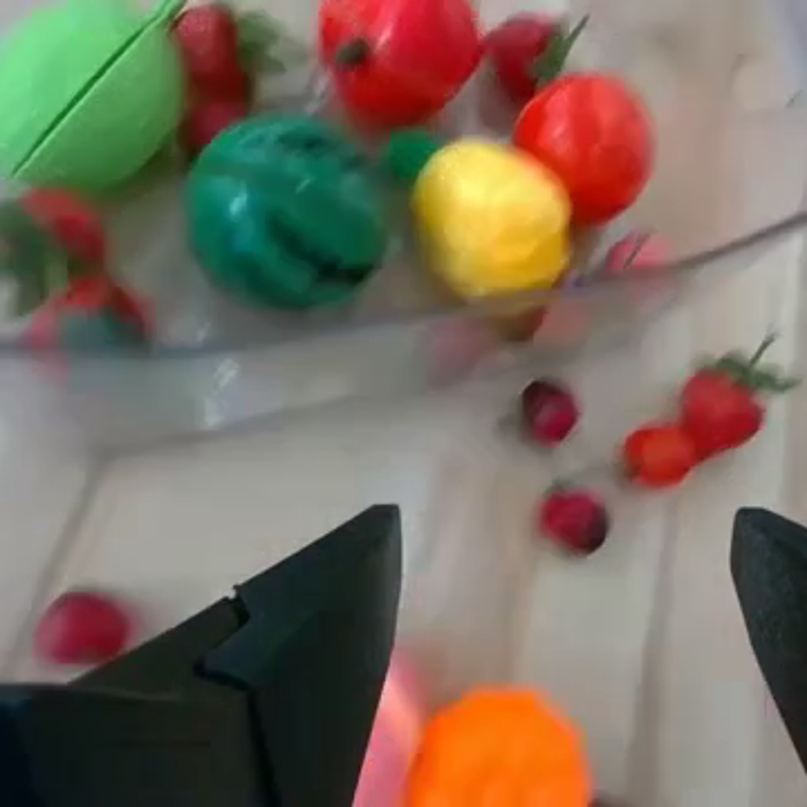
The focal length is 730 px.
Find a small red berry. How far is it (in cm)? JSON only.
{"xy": [81, 635], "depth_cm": 19.0}
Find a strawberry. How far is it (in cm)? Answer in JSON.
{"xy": [530, 43], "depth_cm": 28.3}
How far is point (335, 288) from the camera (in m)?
0.219
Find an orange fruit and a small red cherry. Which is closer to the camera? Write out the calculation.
Orange fruit: at (501, 752), depth ≈ 19.2 cm
Small red cherry: at (550, 402), depth ≈ 25.4 cm
Comparison: 19.2 < 25.4
Closer: orange fruit
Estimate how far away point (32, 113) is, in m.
0.204
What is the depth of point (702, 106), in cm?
33.9
